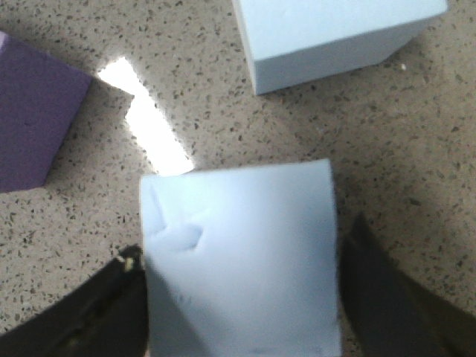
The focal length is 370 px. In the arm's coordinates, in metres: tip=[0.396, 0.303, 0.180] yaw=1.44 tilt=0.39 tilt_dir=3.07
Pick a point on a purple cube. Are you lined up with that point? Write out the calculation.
Purple cube: at (43, 91)
Going straight down, the gripper lands at: (245, 270)
Gap right in the image ≈ -0.078 m
Gap up in the image ≈ 0.065 m
Image right, in the arm's axes = (cos(yaw), sin(yaw)) = (cos(1.44), sin(1.44)) = (0.130, 0.991)
Image up, in the arm's axes = (-sin(yaw), cos(yaw)) = (-0.991, 0.130)
Move = gap right × image right + gap up × image up = -0.078 × (0.130, 0.991) + 0.065 × (-0.991, 0.130) = (-0.075, -0.069) m
Goal = tip + move = (0.396, 0.303) + (-0.075, -0.069) = (0.321, 0.234) m
Distance to move = √((-0.075)² + (-0.069)²) = 0.102 m
Lined up (within 0.02 m)? 0.102 ≥ 0.02, so no
